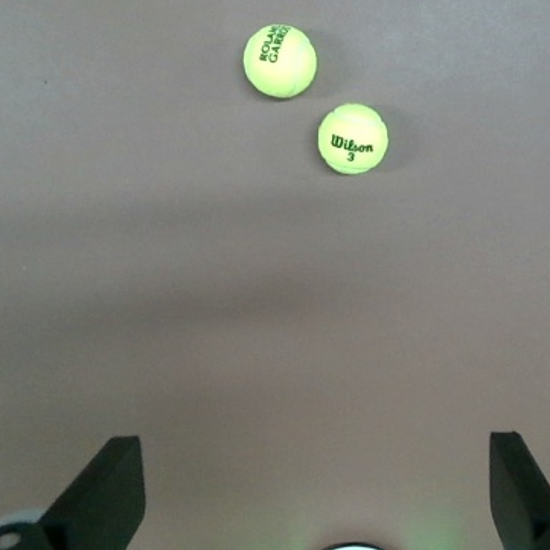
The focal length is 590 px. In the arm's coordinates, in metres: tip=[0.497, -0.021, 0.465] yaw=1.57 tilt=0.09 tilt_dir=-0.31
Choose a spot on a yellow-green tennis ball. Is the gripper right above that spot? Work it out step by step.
Yellow-green tennis ball: pixel (279, 52)
Going straight down, the gripper lands at: (353, 195)
Gap right in the image ≈ -0.063 m
Gap up in the image ≈ 0.140 m
Image right, in the arm's axes = (cos(yaw), sin(yaw)) = (cos(1.57), sin(1.57)) = (0.001, 1.000)
Image up, in the arm's axes = (-sin(yaw), cos(yaw)) = (-1.000, 0.001)
Move = gap right * image right + gap up * image up = -0.063 * (0.001, 1.000) + 0.140 * (-1.000, 0.001) = (-0.140, -0.063) m
Target = tip + move = (0.497, -0.021) + (-0.140, -0.063) = (0.357, -0.084) m
Length of the move = sqrt((-0.140)^2 + (-0.063)^2) = 0.154 m
Lined up (within 0.02 m)? 0.154 >= 0.02, so no
